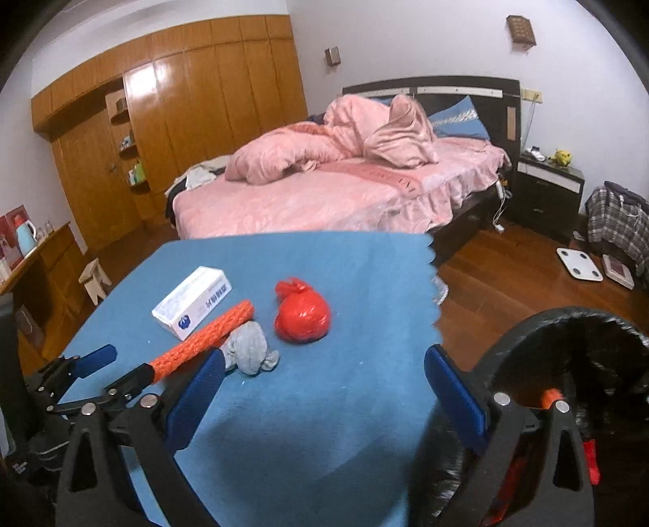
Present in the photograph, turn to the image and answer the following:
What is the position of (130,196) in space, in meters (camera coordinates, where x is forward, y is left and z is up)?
(2.422, 2.572, 1.074)

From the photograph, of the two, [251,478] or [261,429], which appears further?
[261,429]

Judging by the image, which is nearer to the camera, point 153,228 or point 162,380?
point 162,380

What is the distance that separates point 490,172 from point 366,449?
4.929 feet

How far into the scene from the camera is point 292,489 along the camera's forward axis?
0.414 feet

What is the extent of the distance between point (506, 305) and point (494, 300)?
2.50 inches

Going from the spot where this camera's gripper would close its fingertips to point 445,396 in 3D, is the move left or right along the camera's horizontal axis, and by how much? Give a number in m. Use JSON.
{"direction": "right", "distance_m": 0.047}

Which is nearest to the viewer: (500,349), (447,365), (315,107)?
(447,365)

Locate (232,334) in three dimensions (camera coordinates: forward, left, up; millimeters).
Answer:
(207, 82, -51)

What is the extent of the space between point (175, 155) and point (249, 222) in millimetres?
2576

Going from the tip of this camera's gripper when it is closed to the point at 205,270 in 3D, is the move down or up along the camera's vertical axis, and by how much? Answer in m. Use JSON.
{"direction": "up", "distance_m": 0.046}

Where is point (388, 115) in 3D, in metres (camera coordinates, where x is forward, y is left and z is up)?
(0.978, -0.304, 0.768)

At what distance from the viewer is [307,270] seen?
1.091ft

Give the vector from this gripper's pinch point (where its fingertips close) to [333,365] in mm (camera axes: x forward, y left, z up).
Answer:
(83, -7, -42)

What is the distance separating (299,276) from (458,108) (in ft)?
6.251

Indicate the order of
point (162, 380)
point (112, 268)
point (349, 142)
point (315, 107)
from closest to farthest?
point (162, 380), point (349, 142), point (112, 268), point (315, 107)

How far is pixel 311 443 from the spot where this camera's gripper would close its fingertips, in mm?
92

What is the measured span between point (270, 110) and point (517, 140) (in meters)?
2.878

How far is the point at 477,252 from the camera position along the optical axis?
1123 mm

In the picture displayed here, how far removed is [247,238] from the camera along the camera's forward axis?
0.448 meters

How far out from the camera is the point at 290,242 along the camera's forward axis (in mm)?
402

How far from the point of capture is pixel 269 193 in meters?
0.825

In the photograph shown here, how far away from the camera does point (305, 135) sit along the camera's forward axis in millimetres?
1024

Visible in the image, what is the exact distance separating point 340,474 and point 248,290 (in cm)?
24.9

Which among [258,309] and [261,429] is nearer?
[261,429]

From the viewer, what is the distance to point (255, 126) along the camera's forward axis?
8.915 feet

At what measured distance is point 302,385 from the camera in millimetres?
200
